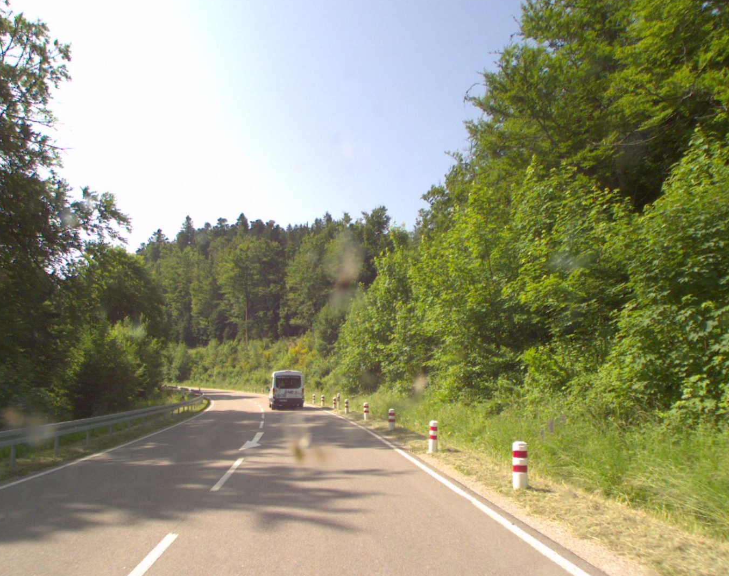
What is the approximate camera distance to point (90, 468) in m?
9.46

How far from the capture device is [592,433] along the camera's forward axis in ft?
35.1

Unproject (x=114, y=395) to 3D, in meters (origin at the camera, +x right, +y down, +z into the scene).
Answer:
(-16.21, 6.73, 31.65)

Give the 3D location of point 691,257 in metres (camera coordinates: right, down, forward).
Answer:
(5.91, -0.46, 10.49)

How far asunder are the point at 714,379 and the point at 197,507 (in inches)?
343

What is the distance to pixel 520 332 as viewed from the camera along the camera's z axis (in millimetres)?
18644

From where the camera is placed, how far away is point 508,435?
496 inches

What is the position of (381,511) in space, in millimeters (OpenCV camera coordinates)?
(204, 2704, 6110)

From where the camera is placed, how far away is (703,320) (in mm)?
10747

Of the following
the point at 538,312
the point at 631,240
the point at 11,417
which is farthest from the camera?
the point at 538,312

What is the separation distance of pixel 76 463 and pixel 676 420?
38.1 ft

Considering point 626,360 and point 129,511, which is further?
point 626,360

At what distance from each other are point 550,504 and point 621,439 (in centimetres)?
361

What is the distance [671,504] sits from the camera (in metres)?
6.69

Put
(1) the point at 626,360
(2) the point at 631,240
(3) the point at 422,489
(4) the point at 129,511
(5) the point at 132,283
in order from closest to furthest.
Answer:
(4) the point at 129,511
(3) the point at 422,489
(1) the point at 626,360
(2) the point at 631,240
(5) the point at 132,283

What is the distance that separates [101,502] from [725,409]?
9620mm

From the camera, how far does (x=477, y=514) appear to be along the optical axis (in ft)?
19.7

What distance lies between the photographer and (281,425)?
66.3 ft

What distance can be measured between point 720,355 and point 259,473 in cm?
801

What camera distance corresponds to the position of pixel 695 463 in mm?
6472

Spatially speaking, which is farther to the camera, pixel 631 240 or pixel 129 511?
pixel 631 240

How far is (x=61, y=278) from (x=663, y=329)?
109ft

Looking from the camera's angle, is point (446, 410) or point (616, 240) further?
point (446, 410)
